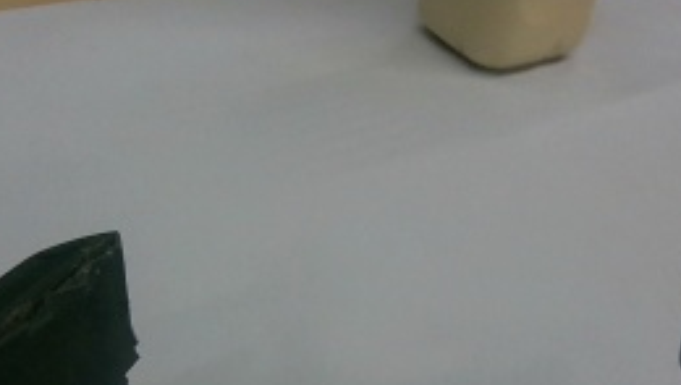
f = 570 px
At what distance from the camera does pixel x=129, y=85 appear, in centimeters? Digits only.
30.2

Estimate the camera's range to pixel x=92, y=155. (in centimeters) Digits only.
25.5

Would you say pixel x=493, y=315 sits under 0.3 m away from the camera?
yes

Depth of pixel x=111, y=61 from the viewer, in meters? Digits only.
0.319

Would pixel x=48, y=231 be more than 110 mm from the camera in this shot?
yes

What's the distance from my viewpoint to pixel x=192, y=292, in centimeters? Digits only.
20.0

